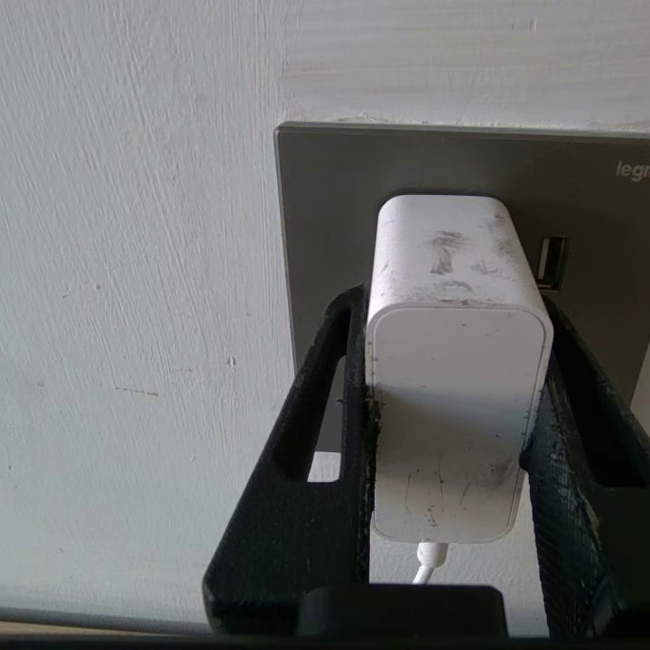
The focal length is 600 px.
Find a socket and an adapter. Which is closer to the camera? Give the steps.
Socket: pixel (626, 234), depth: about 13.2 cm
Adapter: pixel (457, 361), depth: about 9.6 cm
Compare the depths: 9.6 < 13.2
Closer: adapter
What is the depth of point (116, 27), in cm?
12.7
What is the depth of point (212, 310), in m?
0.160
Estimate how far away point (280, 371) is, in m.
0.170
